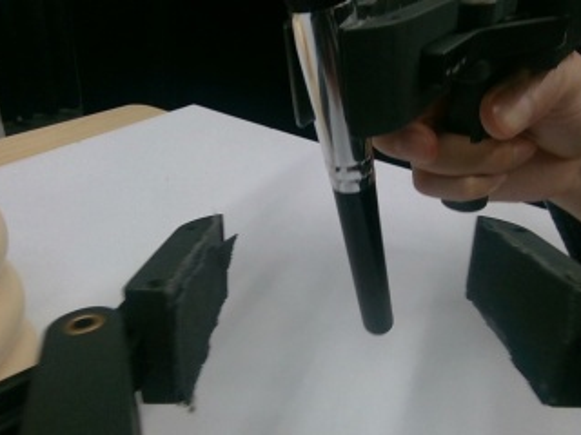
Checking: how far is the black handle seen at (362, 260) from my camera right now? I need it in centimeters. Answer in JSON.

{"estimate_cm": 12.1}

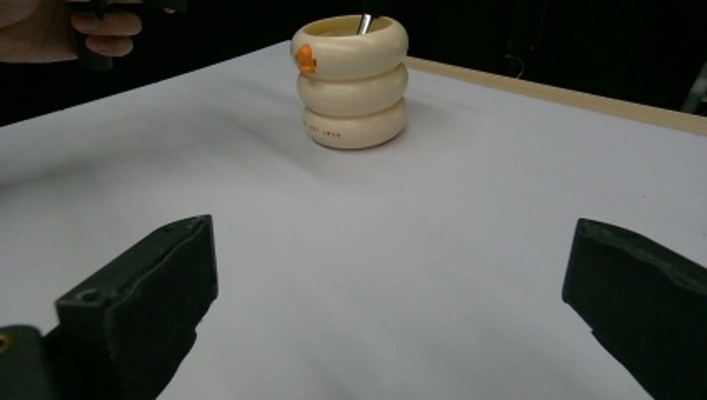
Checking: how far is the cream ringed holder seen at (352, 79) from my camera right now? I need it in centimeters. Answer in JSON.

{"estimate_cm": 29.3}

